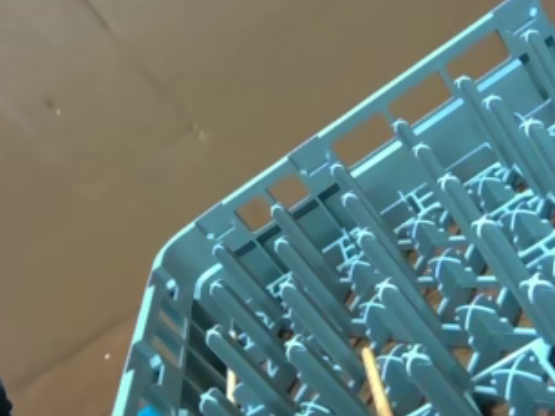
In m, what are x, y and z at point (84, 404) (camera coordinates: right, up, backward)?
(-0.204, -0.207, -0.626)

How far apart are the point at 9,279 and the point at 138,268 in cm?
15.5

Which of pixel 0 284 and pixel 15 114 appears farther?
pixel 0 284

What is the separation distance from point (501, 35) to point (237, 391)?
30.5cm

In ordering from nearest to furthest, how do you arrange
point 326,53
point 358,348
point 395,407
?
point 395,407 < point 358,348 < point 326,53

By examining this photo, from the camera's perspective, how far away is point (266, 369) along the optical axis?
17.08 inches

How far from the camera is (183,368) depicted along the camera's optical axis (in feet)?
1.29

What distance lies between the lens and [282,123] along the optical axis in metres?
0.61

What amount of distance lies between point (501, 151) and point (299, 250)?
0.17 meters

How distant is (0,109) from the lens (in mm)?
611

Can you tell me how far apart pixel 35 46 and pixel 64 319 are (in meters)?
0.33

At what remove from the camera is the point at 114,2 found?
1.846 feet

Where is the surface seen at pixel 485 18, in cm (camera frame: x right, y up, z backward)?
(14.3, 13.0, -39.6)

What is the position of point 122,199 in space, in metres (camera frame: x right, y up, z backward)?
(-0.172, 0.009, -0.653)

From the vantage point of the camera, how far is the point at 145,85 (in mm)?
598

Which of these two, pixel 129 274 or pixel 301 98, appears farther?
pixel 129 274

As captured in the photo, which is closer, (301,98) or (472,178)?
(472,178)

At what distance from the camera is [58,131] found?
620mm

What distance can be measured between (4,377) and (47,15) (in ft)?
1.54

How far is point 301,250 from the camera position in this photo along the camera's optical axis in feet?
1.57

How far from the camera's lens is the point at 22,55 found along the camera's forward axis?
1.922ft

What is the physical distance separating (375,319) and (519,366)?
11.1 centimetres

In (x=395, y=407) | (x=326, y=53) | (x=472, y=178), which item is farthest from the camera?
(x=326, y=53)
